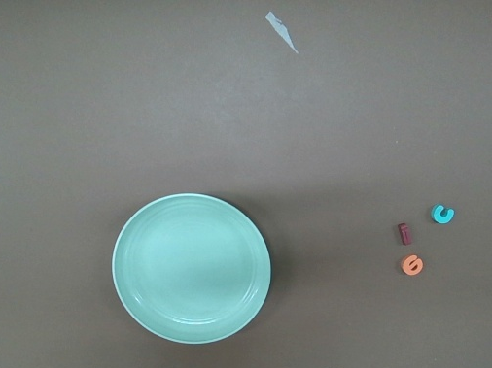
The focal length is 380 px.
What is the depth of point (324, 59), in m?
0.43
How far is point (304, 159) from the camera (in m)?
0.46
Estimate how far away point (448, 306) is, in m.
0.50
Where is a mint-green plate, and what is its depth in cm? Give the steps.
Pixel: (191, 257)
Endpoints: (113, 268), (270, 268)
Apparent size = 270 - 113 = 157 px
Physical size ≈ 19.7 cm
Distance from the camera = focal length · physical size / apparent size = 380 · 19.7 / 157 = 47.7 cm
